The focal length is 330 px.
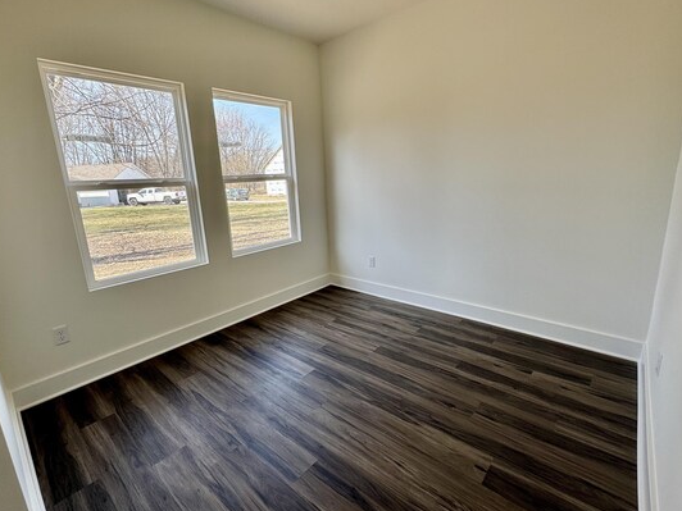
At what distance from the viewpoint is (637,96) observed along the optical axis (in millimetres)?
2036

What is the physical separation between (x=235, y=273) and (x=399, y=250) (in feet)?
5.50

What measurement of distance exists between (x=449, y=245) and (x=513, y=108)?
1227 mm

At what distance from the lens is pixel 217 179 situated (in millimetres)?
2868

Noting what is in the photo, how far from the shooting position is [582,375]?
219 centimetres

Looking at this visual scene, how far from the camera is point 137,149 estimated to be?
2.44 meters

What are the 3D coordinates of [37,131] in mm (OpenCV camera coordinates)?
(-1849, -760, 1971)

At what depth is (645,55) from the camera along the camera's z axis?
6.47ft

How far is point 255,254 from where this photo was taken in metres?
3.30

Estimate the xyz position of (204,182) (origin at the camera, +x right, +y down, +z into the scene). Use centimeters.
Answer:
(-117, -63, 279)

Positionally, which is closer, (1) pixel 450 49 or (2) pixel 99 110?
(2) pixel 99 110

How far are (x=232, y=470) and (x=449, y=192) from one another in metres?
2.61

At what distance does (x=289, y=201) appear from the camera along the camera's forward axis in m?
3.66

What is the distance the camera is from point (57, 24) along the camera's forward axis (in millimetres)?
1974

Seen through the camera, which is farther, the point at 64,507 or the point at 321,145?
the point at 321,145

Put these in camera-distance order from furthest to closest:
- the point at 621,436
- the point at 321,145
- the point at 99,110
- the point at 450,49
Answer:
the point at 321,145 → the point at 450,49 → the point at 99,110 → the point at 621,436

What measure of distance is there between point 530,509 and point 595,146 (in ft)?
7.26

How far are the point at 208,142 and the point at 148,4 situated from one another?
3.28ft

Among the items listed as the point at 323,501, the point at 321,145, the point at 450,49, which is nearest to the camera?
the point at 323,501

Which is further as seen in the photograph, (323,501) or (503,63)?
(503,63)

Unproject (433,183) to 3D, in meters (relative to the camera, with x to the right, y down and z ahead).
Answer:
(0.87, -0.68, 3.06)

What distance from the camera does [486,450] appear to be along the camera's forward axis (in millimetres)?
1653

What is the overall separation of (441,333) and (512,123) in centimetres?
179
